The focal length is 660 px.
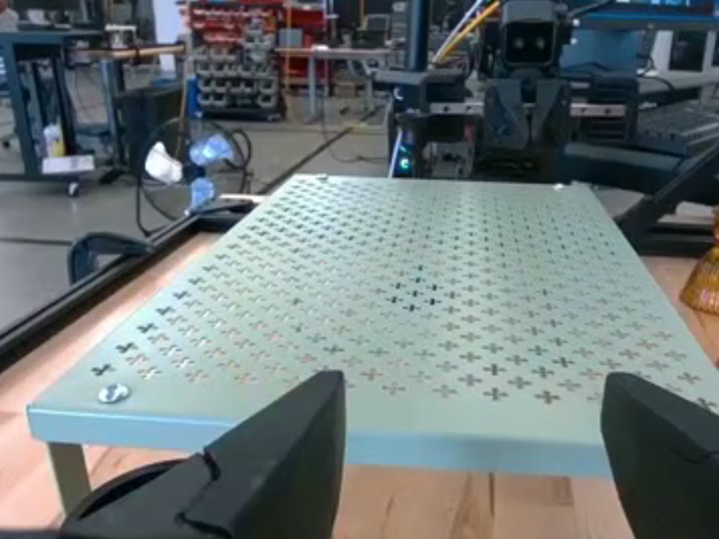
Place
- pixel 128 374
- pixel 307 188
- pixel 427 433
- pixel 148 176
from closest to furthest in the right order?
pixel 427 433 < pixel 128 374 < pixel 307 188 < pixel 148 176

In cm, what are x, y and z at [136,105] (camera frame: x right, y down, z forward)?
(-92.3, -68.2, 282.9)

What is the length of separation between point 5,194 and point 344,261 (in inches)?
134.08

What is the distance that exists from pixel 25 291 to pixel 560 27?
2188 mm

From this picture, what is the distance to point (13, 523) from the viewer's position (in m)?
0.33

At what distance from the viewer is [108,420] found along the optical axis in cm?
19.5

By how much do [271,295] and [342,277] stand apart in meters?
0.03

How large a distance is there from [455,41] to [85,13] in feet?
9.36

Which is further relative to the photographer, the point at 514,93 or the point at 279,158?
the point at 279,158

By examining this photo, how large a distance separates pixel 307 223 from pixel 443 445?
0.643ft

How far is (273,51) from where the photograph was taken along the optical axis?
366.1cm

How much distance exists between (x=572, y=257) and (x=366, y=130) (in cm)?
335.9

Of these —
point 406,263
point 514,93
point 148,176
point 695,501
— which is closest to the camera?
point 695,501

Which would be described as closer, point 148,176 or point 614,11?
point 614,11

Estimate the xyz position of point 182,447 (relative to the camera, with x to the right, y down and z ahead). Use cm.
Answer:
(-5.1, 5.2, 19.4)

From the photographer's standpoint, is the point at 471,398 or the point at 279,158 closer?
the point at 471,398

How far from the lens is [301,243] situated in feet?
1.07

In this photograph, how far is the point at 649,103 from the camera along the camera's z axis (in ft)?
3.15

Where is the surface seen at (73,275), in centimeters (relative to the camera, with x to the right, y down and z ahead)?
(-26.0, 0.6, 62.3)

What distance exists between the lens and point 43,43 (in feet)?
9.51

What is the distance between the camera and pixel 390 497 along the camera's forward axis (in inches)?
13.29

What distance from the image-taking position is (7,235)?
9.027 feet

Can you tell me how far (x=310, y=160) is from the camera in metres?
3.09
